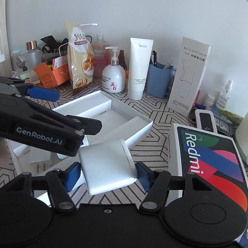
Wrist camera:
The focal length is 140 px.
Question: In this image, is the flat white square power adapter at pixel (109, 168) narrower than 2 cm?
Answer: No.

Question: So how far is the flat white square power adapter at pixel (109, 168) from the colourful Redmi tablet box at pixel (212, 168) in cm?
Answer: 19.2 cm.

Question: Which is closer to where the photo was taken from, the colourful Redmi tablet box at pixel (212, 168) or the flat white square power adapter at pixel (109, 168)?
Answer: The flat white square power adapter.

